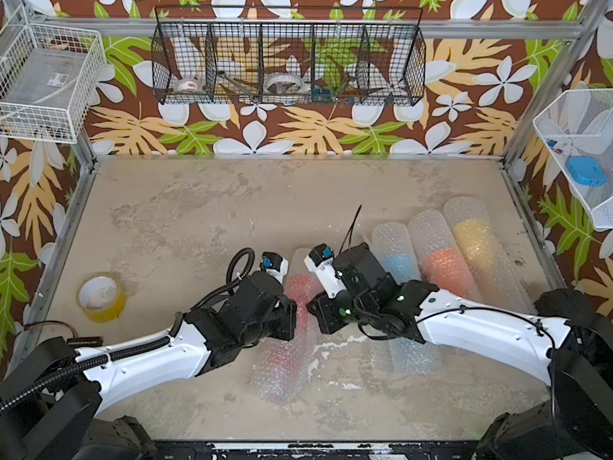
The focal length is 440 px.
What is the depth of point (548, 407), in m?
0.55
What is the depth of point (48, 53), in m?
0.96
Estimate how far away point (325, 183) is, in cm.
117.3
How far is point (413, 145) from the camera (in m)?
1.24
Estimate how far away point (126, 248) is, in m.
1.05
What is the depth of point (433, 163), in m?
1.23
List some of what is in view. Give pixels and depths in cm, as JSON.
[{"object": "white tape roll in basket", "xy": [277, 83], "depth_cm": 98.7}, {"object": "black wire basket", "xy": [230, 54], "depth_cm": 101.9}, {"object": "white wire basket", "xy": [34, 82], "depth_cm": 87.0}, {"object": "blue object in basket", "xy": [589, 171], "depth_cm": 83.4}]
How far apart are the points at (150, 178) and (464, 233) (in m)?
0.80
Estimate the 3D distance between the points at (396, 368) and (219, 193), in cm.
60.2
